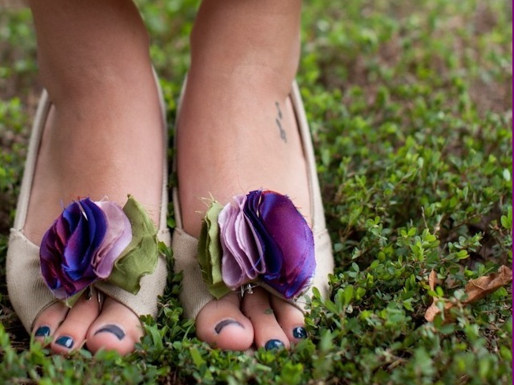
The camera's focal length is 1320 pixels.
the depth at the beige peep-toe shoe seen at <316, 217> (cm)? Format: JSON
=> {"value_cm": 82.8}
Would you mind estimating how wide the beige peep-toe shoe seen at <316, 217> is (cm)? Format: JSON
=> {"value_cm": 10.5}
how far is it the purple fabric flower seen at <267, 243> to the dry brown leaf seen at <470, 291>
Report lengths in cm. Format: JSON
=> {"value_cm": 12.5}
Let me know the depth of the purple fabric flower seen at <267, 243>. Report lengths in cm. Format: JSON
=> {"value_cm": 75.5}
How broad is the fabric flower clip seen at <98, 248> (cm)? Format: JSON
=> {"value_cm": 7.0}
